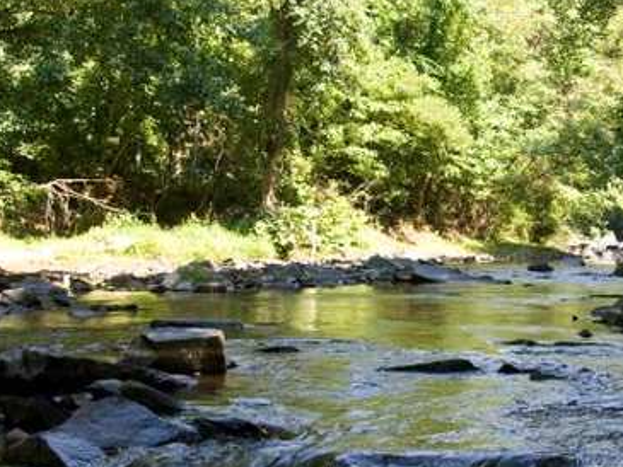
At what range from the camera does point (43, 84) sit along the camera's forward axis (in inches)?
877

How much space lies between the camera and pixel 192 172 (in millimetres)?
31534

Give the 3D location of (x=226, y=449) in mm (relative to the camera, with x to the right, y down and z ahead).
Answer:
(-606, 1558, 7266)

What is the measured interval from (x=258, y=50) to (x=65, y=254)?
30.0ft

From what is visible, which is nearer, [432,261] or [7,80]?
[7,80]

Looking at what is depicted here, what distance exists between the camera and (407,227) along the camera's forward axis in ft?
128

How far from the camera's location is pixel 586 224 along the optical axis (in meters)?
47.5

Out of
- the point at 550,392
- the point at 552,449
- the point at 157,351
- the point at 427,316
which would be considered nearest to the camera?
the point at 552,449

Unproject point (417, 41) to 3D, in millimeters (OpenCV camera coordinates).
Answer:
(4260, -7698, 39865)

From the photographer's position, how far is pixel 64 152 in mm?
30777

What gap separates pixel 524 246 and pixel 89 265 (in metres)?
22.3

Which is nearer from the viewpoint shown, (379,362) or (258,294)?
(379,362)

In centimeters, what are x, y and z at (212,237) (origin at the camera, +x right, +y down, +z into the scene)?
(-270, 13, 2815)

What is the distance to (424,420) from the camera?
8.16 m

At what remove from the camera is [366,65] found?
34.1 m

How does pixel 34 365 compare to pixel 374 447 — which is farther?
pixel 34 365

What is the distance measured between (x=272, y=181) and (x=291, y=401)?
2291cm

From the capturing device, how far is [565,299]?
65.2ft

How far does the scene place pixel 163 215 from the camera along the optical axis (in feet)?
104

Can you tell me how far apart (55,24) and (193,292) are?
20.0 ft

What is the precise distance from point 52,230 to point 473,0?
2055 cm

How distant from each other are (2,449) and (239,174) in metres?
25.2

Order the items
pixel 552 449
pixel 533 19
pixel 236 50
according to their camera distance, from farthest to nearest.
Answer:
1. pixel 533 19
2. pixel 236 50
3. pixel 552 449
